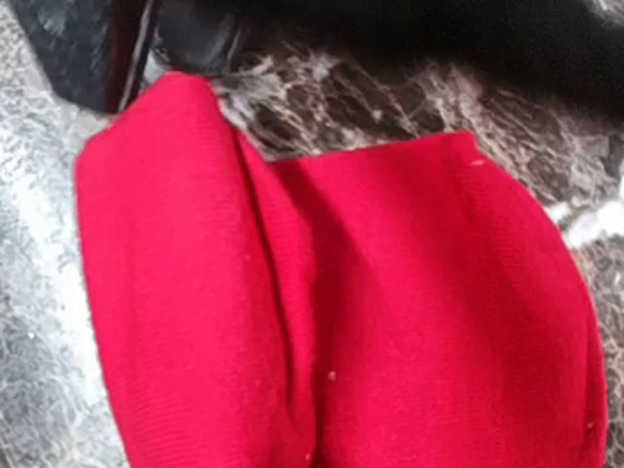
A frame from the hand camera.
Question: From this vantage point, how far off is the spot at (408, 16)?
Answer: Close to 11.8 cm.

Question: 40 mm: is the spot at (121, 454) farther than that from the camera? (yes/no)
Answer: Yes

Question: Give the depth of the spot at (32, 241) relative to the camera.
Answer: The camera is 10.8 cm from the spot at (32, 241).

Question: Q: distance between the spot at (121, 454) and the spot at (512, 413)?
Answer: It's about 6.9 cm.

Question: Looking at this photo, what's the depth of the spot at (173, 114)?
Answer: Roughly 8.3 cm from the viewpoint.

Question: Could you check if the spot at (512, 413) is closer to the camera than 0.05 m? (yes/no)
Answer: No

